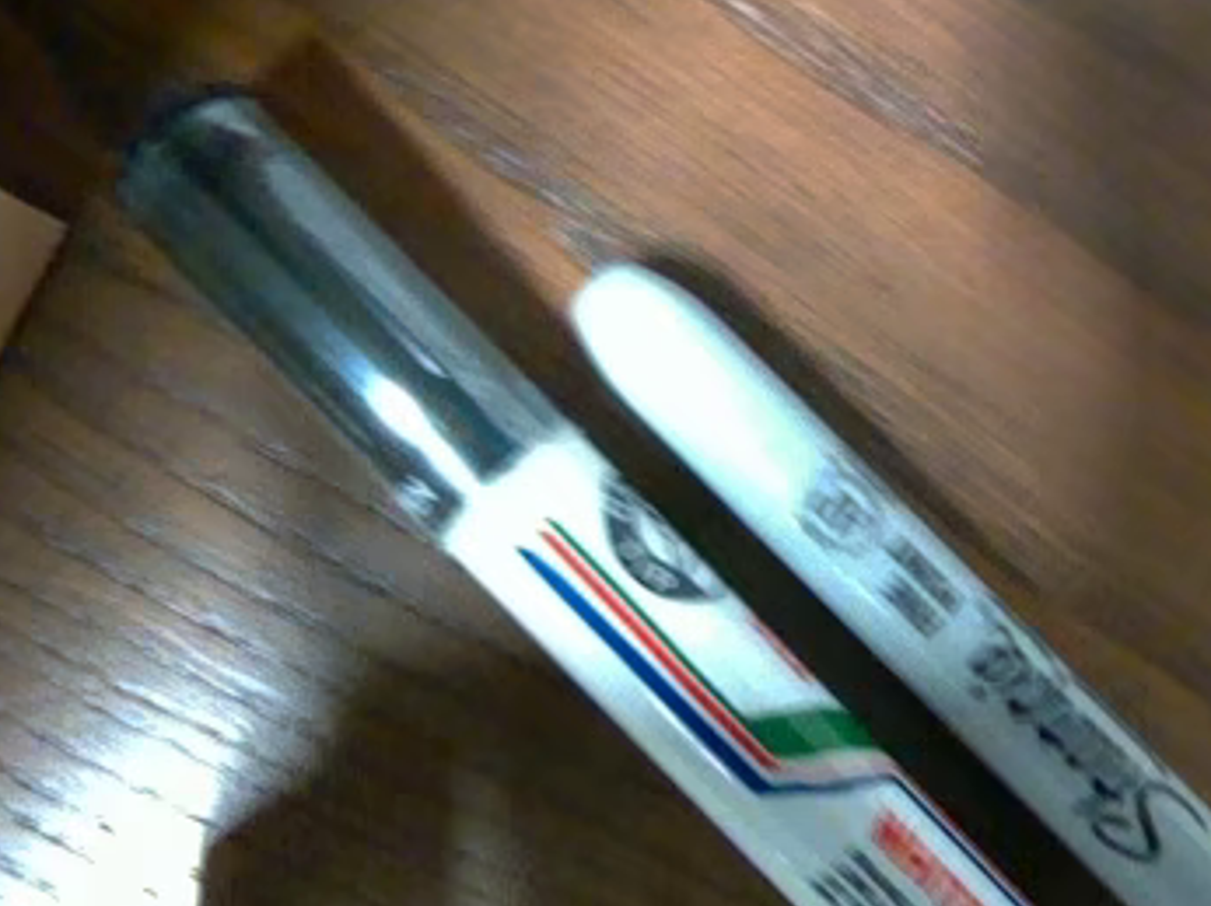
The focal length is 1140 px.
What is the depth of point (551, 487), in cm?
9.0
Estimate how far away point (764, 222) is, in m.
0.104
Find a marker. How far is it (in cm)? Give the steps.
Location: (512, 494)
Edge pixels: (635, 740), (758, 621)
Span in pixels = sqrt((758 - 635)^2 + (740 - 621)^2) = 171 px
Physical span ≈ 1.4 cm
Distance from the camera = focal length * physical span / span in pixels = 1140 * 1.4 / 171 = 9.3 cm
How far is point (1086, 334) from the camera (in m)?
0.107
